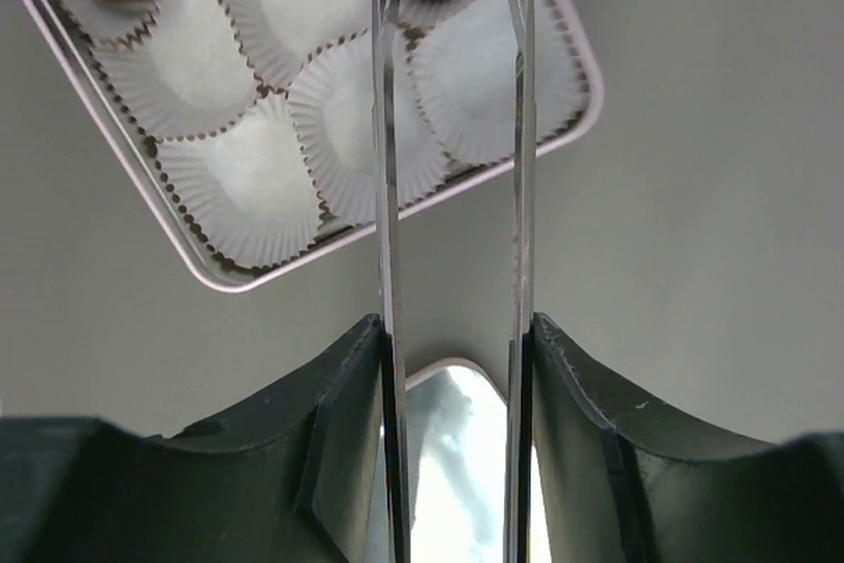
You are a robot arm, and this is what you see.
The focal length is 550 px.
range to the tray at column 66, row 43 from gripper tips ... 198 millimeters.
